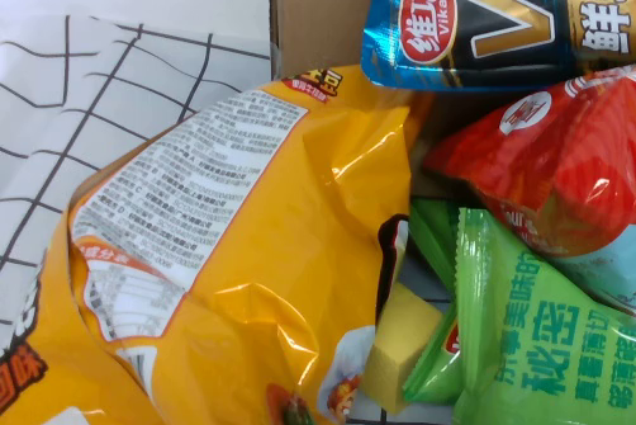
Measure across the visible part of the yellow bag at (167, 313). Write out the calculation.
Real span ≈ 11.5 cm
Edges: (42, 267), (358, 383)
Span in the image = √((358 − 42)² + (383 − 267)²) = 337 px
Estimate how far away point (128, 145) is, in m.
0.464
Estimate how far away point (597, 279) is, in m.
0.255
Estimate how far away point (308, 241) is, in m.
0.275
